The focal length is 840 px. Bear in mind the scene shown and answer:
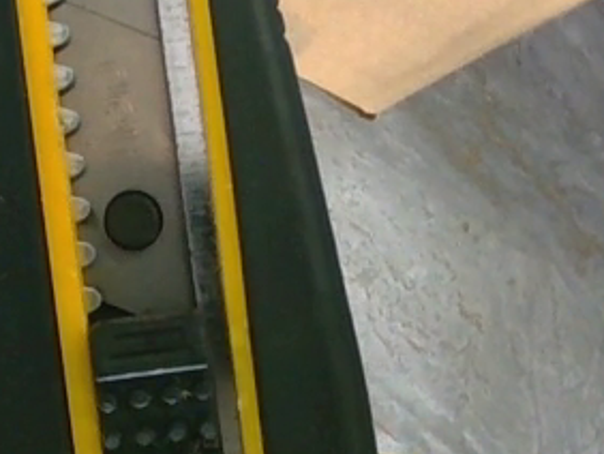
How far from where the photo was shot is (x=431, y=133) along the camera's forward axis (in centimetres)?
28.8

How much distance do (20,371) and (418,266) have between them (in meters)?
0.221

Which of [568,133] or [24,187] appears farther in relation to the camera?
[568,133]

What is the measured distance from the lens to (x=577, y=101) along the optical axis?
30.8 cm

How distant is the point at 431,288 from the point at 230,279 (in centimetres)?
21.6

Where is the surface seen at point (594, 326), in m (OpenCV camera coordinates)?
(0.098, 0.034, 0.304)

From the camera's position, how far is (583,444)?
0.300 meters

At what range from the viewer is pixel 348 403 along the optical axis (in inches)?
2.97

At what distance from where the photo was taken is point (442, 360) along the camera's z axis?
11.19 inches

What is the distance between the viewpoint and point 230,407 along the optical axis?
0.250 feet

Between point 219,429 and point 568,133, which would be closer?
point 219,429

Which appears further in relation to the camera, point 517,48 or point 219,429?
point 517,48

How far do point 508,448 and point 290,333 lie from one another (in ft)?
0.771

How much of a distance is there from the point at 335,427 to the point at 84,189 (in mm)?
31

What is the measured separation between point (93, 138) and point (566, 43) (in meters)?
0.263

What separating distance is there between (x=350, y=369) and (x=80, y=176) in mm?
30

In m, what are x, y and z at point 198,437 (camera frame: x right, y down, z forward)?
(-0.009, 0.019, 0.075)

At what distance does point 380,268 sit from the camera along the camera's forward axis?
27.9cm

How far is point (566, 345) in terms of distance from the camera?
0.300m

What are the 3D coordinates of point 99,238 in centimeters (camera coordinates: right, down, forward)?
(-1.9, 0.1, 7.7)

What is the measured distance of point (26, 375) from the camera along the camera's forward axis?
0.071 metres
